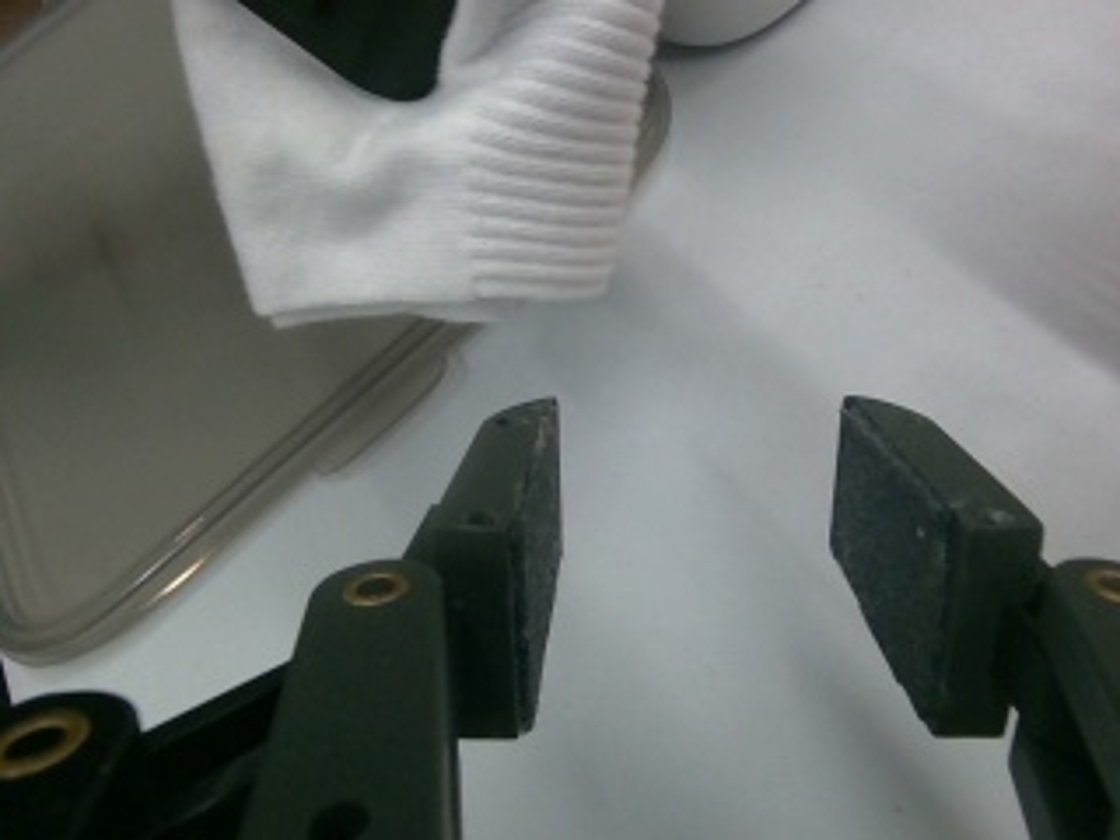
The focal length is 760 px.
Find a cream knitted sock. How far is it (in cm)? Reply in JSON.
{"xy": [435, 204], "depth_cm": 12.6}
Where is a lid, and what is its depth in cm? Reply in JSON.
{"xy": [131, 411], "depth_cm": 21.9}
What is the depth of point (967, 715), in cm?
7.7
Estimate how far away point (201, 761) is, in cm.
6.1
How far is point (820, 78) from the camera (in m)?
0.199
